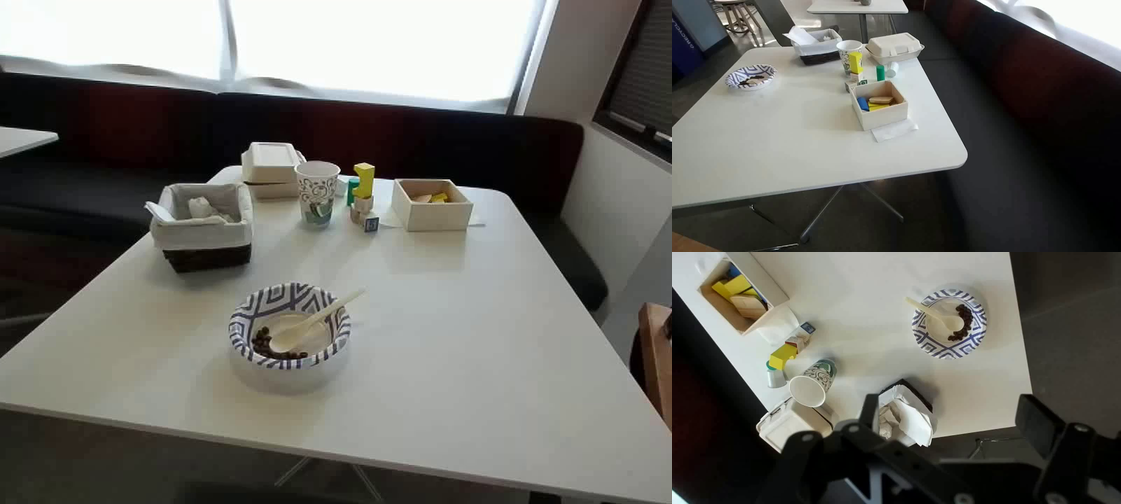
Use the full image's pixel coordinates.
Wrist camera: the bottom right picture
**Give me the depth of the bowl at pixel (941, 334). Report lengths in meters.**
0.578m

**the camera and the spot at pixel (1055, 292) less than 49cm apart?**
No

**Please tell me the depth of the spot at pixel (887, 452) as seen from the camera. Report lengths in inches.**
3.6in

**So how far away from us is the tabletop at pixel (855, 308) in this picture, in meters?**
0.583m

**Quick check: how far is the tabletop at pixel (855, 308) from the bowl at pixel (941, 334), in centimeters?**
20.2cm

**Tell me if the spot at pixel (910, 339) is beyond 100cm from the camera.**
No

